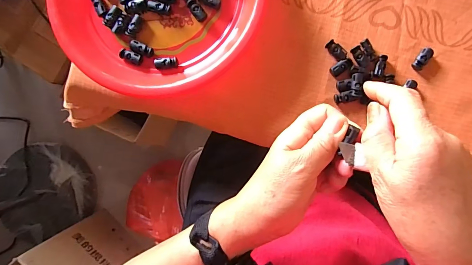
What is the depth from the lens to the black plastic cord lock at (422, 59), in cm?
35.7
